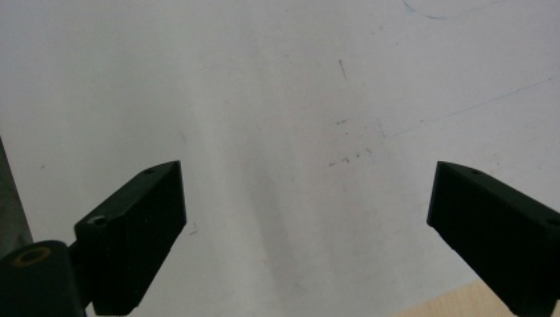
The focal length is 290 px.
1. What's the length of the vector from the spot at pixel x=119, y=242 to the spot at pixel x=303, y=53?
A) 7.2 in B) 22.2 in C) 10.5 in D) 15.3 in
A
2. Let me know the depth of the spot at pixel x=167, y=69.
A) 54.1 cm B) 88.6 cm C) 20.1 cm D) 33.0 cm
C
